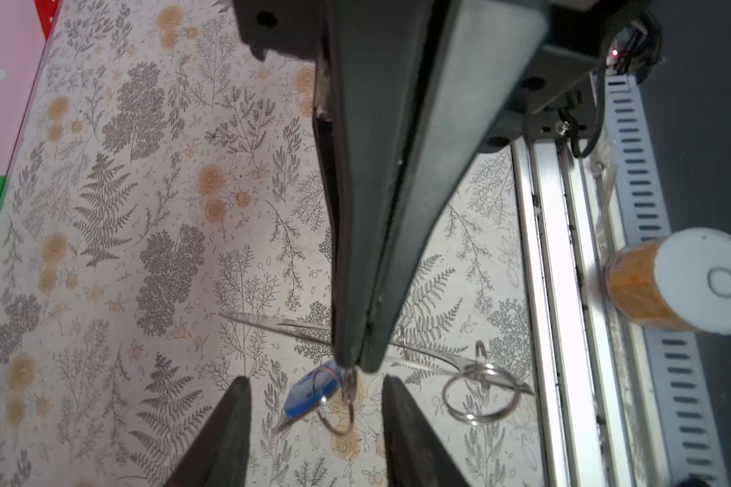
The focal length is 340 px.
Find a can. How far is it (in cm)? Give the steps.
Position in the image: (689, 282)
Edges: (686, 330), (694, 228)
Size in the image = √((694 - 686)² + (330 - 228)²) = 102 px
True size ≈ 7.6 cm
Distance from the camera = focal length · true size / size in the image = 340 · 7.6 / 102 = 25.3 cm
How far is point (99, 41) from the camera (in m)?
0.554
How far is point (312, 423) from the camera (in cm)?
34.6
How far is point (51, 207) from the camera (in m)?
0.484
